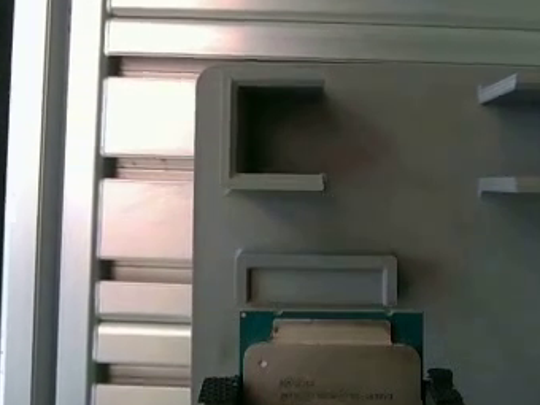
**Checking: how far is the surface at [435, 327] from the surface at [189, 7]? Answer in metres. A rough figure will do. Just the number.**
0.16

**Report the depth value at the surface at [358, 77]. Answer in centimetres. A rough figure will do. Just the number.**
24

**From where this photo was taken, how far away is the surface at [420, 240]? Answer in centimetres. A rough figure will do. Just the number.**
24

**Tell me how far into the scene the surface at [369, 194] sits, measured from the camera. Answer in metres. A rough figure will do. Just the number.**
0.24

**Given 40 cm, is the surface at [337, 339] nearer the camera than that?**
Yes

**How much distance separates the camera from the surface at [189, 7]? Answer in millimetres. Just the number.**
245

